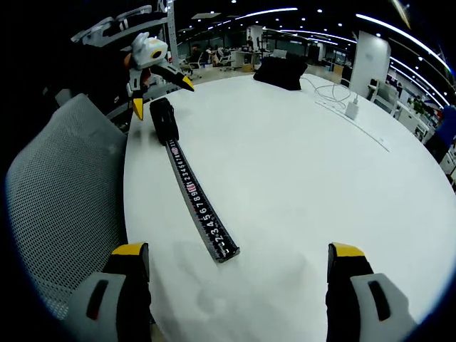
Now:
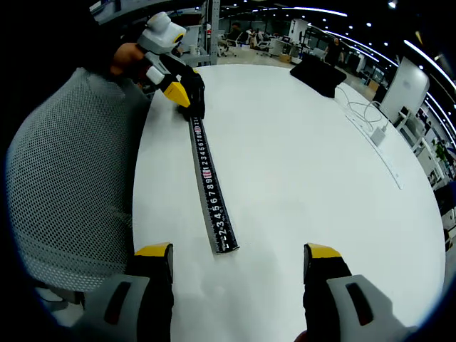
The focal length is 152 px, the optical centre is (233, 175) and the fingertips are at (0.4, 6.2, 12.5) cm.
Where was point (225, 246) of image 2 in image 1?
[225, 251]
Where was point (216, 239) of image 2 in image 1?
[214, 247]
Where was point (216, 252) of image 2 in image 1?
[216, 259]
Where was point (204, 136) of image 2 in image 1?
[182, 155]
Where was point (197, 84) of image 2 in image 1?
[165, 108]
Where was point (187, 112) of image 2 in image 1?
[161, 137]
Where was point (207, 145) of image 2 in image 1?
[187, 162]
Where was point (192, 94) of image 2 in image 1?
[162, 117]
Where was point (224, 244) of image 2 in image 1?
[223, 249]
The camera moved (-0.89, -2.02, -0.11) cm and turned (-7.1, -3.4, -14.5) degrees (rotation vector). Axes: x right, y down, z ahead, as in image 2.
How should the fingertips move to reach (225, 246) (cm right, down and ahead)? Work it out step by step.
In image 1: (225, 251)
Lens distortion: small
With the camera's turn undone = (225, 251) rotated by (7.1, 3.4, 14.5) degrees = (219, 226)
Disparity in y = 226 - 246 = -20 px
Pixels from centre = 226 - 175 = 51 px
Depth = (focal length × move down - pixels from centre × move ahead) / disparity = (152 × (-2.02) - 51 × (-0.11)) / (-20) = (-307.04 - (-5.61)) / (-20) = -301.43 / (-20) = 15.1 cm
Right of the camera ≈ -0.8 cm
Down from the camera ≈ 7.7 cm
Offset = (right, down, depth) - fingertips = (-0.8, 7.7, 15.1) - (0.4, 6.2, 12.5) = (-1.2, 1.5, 2.6) cm
Between the fingers? no
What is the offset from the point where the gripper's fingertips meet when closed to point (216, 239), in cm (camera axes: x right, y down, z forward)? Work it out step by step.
In image 1: (214, 247)
Lens distortion: small
With the camera's turn undone = (214, 247) rotated by (7.1, 3.4, 14.5) degrees = (210, 219)
Disparity in y = 219 - 239 = -20 px
Pixels from centre = 219 - 175 = 44 px
Depth = (focal length × move down - pixels from centre × move ahead) / disparity = (152 × (-2.02) - 44 × (-0.11)) / (-20) = (-307.04 - (-4.84)) / (-20) = -302.2 / (-20) = 15.1 cm
Right of the camera ≈ -1.8 cm
Down from the camera ≈ 6.9 cm
Offset = (right, down, depth) - fingertips = (-1.8, 6.9, 15.1) - (0.4, 6.2, 12.5) = (-2.2, 0.7, 2.6) cm
Between the fingers? no
